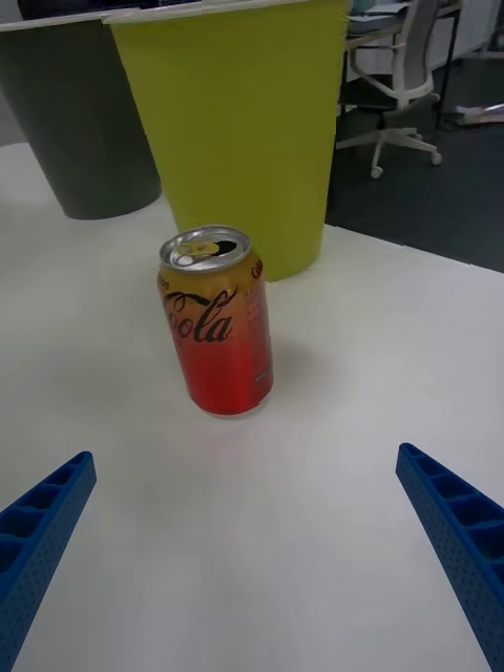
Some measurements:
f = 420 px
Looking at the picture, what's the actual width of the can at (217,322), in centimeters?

Best guess: 6.3 centimeters.

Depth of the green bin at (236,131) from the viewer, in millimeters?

329 millimeters, roughly.

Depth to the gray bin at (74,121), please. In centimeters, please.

I'd say 52.0 centimeters.

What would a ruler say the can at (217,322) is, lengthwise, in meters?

About 0.132 meters.

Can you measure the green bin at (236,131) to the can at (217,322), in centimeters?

approx 17.9 centimeters

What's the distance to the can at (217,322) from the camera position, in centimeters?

The camera is 24.4 centimeters from the can at (217,322).

